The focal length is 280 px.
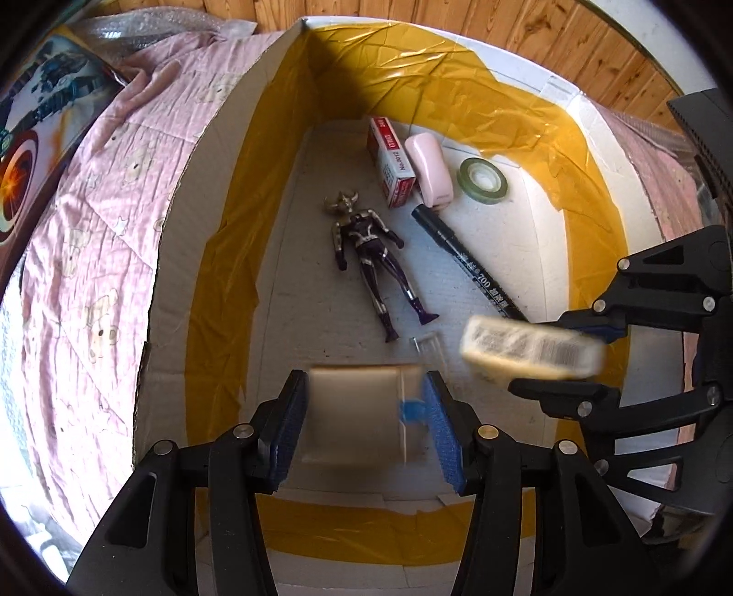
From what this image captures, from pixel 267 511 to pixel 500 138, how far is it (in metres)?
0.33

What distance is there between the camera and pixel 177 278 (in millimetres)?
79

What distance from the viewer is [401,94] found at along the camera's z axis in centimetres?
18.1

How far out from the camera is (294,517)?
0.372 ft

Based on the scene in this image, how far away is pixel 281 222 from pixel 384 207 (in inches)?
3.07

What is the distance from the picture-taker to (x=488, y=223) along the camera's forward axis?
0.21 m

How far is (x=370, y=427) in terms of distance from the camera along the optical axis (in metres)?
0.10

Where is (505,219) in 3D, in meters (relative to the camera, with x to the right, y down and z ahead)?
(0.126, -0.074, 0.218)

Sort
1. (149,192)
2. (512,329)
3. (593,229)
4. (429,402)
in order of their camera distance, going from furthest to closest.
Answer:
(149,192) → (593,229) → (512,329) → (429,402)

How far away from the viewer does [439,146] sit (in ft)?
0.60

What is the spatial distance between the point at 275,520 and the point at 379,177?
24.1 centimetres

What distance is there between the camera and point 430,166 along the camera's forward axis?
0.601ft

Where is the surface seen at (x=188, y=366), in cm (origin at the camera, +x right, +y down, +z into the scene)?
(-6.6, 2.4, 9.0)

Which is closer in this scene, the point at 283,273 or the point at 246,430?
the point at 246,430

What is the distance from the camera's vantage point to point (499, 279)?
202 mm

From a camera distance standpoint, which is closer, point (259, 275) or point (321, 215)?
point (259, 275)

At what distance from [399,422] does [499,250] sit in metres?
0.17

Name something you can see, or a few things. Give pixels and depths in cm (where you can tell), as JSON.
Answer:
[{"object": "box", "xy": [220, 151], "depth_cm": 9.3}, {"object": "pink quilt", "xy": [92, 229]}, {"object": "blurry silvery carton", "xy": [361, 412], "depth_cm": 9.8}]
